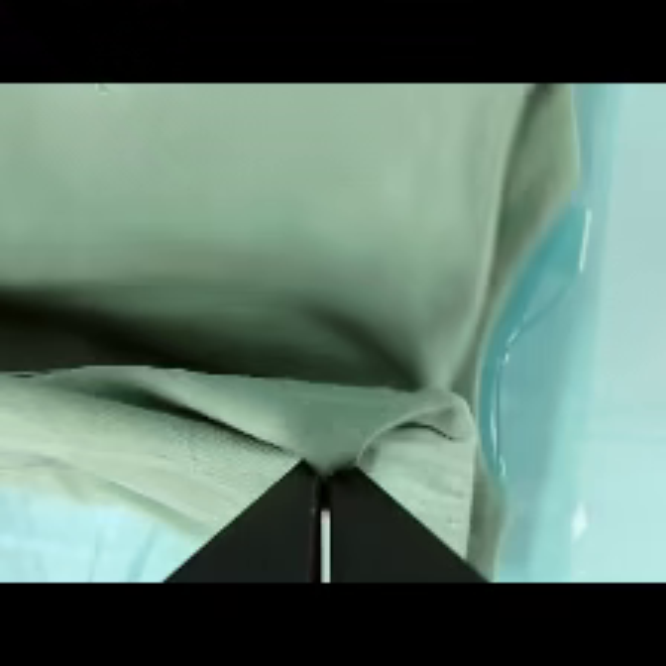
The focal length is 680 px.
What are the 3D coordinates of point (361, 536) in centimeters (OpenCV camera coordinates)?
(1.3, 3.0, 12.3)

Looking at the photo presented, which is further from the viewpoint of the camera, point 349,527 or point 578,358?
point 578,358

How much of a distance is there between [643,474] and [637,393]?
0.119ft

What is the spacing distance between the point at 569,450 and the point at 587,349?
44 mm

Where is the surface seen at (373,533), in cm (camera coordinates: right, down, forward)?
(1.5, 2.9, 12.2)

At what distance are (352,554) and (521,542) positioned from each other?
0.629ft

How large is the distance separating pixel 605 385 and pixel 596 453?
0.100ft

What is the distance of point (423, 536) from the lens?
12.0 centimetres

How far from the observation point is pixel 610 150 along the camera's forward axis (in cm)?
22.8

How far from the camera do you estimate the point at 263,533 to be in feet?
0.395

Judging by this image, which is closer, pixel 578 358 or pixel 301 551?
pixel 301 551

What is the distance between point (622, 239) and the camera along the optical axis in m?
0.239

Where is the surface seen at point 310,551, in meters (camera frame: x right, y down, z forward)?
(0.004, 0.031, 0.116)

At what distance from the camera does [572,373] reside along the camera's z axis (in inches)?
10.24

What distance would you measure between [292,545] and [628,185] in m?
0.188

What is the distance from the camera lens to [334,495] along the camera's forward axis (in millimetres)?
143

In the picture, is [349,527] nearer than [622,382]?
Yes

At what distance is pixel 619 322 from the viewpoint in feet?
0.823

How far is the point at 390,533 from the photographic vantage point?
0.121m

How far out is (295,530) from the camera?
12.2 centimetres
